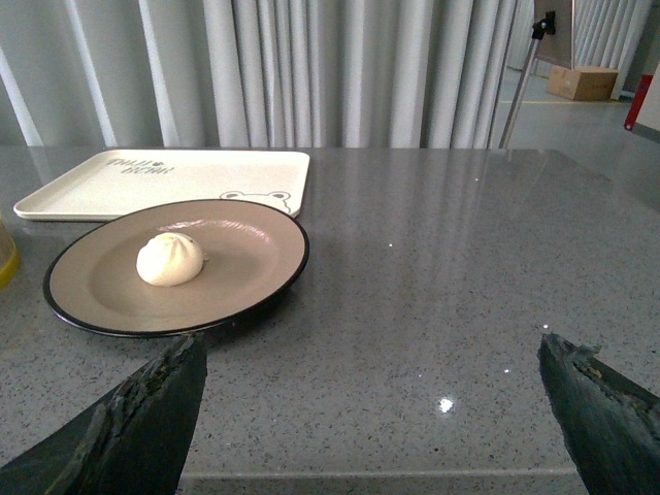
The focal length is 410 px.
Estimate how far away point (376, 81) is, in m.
0.771
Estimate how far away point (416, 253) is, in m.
0.464
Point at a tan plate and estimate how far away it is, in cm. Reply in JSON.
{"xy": [255, 246], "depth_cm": 42.0}
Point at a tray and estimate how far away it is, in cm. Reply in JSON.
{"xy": [118, 183], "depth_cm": 63.6}
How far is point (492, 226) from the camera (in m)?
0.526
